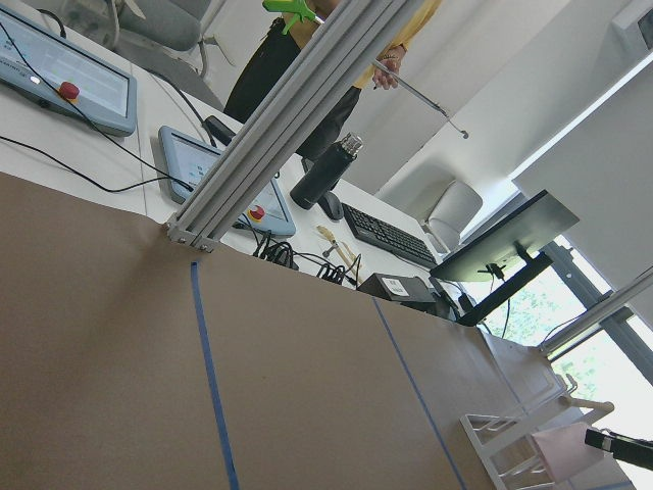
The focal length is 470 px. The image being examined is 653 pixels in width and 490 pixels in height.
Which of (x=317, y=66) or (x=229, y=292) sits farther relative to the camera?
(x=229, y=292)

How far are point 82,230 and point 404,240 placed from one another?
117.2cm

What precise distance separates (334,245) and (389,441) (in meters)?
0.580

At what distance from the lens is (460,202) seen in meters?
2.617

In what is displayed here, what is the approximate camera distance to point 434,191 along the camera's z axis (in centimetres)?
272.0

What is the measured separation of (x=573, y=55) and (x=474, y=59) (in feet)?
1.637

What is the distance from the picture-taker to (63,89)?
2.584 feet

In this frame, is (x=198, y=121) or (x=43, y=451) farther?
(x=198, y=121)

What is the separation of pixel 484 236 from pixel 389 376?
1.513 ft

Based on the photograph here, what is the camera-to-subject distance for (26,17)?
2.952 feet

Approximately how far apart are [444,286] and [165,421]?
124.5 cm

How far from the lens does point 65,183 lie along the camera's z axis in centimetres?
71.1

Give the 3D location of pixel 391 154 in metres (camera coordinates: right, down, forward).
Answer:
(0.340, -0.493, 2.508)

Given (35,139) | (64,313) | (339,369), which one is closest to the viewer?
(64,313)

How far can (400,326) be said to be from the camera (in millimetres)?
906

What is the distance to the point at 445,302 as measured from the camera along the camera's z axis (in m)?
1.351

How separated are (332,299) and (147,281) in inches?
13.31

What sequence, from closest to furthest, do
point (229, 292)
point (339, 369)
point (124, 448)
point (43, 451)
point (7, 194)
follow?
point (43, 451)
point (124, 448)
point (7, 194)
point (229, 292)
point (339, 369)

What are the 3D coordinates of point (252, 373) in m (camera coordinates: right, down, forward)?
(-0.087, 0.146, 0.553)

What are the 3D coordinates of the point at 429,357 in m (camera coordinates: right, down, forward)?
(0.193, 0.208, 0.899)

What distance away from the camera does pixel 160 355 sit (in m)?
0.481

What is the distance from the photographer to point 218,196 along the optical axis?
0.580 meters

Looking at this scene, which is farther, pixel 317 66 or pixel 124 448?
pixel 317 66
